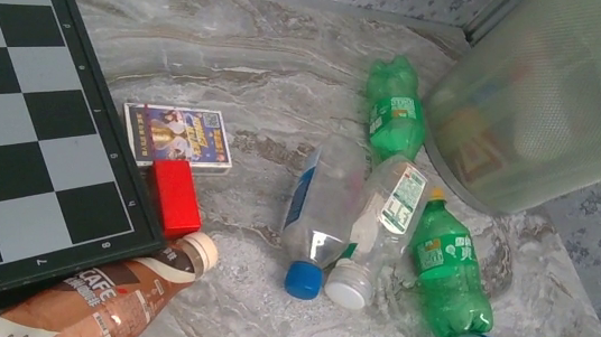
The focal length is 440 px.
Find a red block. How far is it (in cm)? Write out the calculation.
Pixel: (174, 189)
Edges: (169, 160), (183, 235)
Size in pixels = √((183 - 169)² + (235 - 160)²) = 76 px
True size ≈ 6.4 cm
Depth = focal length · true size / size in pixels = 440 · 6.4 / 76 = 37.1 cm
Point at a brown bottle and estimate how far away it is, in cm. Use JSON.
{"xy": [80, 321], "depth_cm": 25.7}
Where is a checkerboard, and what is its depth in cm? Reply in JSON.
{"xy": [39, 198], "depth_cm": 28.9}
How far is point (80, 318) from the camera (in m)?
0.258
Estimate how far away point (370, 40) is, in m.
0.606
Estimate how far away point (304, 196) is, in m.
0.394
